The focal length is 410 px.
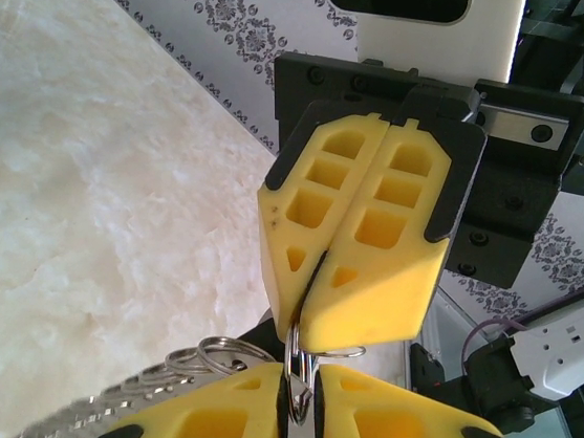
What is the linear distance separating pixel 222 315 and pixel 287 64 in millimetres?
277

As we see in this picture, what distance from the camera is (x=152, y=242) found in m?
0.37

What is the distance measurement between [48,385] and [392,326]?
0.24 m

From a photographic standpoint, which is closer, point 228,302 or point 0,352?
point 0,352

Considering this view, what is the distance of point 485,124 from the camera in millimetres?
133

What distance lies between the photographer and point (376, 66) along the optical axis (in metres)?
0.14

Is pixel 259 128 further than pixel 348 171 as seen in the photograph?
Yes

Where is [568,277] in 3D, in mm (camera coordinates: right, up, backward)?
(508, -107, -738)

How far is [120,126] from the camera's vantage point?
16.50 inches

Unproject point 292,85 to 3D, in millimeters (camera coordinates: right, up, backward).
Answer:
(0, 47, -148)

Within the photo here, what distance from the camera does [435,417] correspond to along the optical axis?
0.216 feet

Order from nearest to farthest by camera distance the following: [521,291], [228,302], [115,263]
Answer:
[115,263] → [228,302] → [521,291]

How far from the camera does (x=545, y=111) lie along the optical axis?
127 mm

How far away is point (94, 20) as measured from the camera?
0.49m

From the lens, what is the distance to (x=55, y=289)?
28.2cm

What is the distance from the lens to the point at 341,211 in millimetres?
104

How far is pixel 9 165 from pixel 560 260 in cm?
81.4

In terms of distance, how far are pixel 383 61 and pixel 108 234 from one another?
10.80 inches

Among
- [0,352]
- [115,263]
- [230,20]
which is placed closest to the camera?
[0,352]

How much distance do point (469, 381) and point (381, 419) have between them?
1.559 feet

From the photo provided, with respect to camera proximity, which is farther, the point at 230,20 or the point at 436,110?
the point at 230,20

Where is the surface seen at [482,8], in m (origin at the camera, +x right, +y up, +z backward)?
(0.055, 0.061, -0.119)

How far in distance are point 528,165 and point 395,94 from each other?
5.0 centimetres
